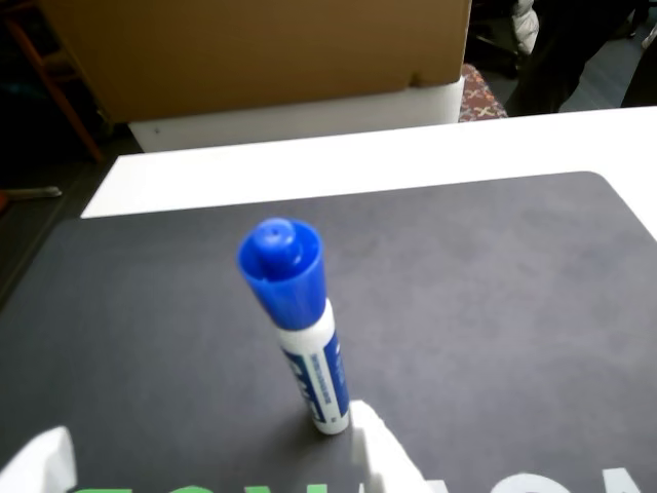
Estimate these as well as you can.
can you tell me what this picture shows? a blue and white marker stands on a dark mat on a white table between the gripper's white fingertips, with a brown cardboard box behind.
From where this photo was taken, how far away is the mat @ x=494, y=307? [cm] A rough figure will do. 19 centimeters
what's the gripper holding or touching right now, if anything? maybe touching the blue and white marker
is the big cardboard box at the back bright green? no, the cardboard box at the back is brown.
